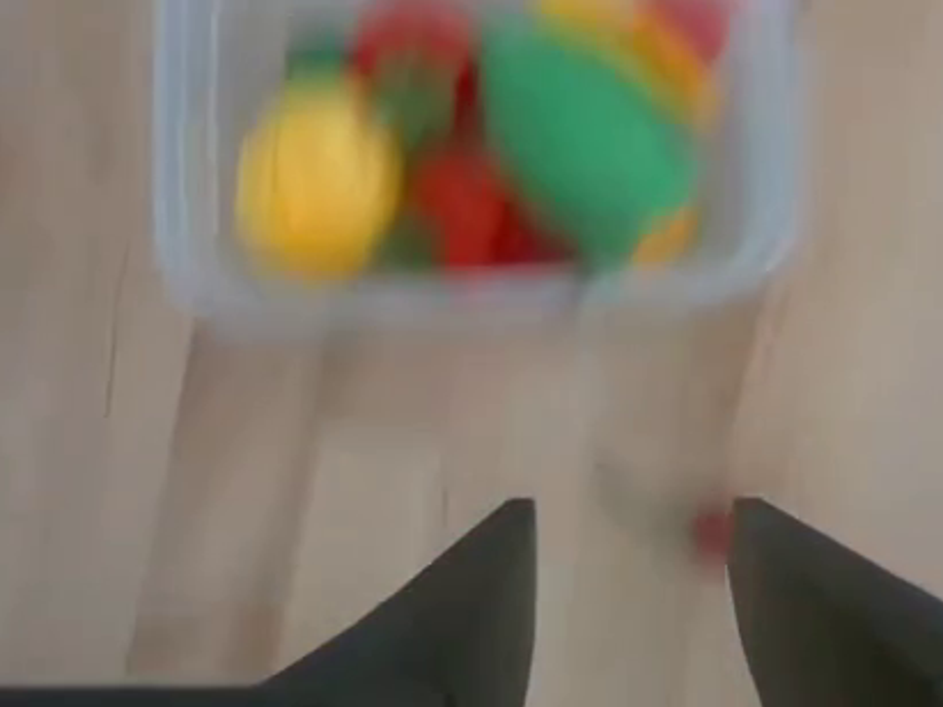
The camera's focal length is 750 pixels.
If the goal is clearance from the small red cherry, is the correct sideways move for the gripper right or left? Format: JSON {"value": "left"}
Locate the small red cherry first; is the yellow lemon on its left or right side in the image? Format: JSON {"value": "left"}
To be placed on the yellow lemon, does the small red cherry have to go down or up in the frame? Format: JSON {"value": "up"}
